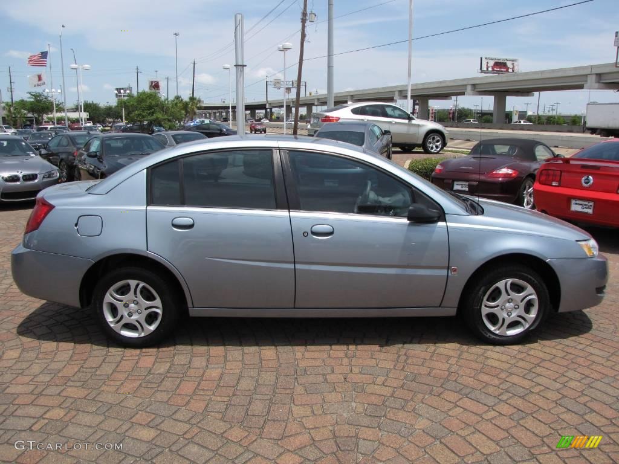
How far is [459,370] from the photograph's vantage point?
3.86 meters

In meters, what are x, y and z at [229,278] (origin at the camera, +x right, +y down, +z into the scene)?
(-0.61, 0.35, 4.04)

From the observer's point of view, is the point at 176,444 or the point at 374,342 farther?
the point at 374,342

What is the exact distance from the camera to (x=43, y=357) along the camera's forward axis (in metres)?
4.08

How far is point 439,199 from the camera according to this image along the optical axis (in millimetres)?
4199

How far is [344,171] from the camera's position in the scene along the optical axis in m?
4.18

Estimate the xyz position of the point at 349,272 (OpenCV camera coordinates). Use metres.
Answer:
(0.30, 0.31, 4.05)

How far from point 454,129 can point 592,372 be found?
128 ft

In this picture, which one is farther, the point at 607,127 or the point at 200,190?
the point at 607,127

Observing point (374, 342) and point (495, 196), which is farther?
point (495, 196)

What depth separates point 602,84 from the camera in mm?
47844

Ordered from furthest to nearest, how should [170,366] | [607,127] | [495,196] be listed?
[607,127] > [495,196] > [170,366]

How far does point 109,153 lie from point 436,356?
31.0 feet

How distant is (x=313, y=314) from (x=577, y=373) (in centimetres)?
198

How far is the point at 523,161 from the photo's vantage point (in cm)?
970

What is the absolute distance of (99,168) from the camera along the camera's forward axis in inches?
435

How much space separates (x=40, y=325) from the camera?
4.69 meters

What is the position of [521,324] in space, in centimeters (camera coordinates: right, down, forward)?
(170, 74, 423)

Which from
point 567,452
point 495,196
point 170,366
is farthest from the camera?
point 495,196

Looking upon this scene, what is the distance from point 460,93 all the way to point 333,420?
70.1 m

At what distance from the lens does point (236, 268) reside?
4.03 metres

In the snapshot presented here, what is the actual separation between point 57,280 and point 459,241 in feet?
10.4

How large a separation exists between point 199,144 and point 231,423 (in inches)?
86.2
